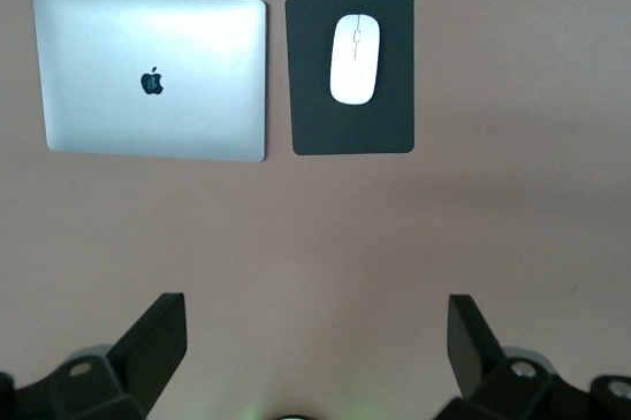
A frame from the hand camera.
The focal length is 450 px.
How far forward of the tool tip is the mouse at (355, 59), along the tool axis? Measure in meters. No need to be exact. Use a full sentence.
In the gripper's forward direction, the gap from the tips to the mouse at (355, 59) measures 0.42 m.
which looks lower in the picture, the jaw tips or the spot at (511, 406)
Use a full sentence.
In the picture, the spot at (511, 406) appears lower than the jaw tips.
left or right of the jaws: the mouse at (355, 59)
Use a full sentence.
To reach the mouse at (355, 59), the hand has to go right.
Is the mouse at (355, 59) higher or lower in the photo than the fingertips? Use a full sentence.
In the photo, the mouse at (355, 59) appears higher than the fingertips.
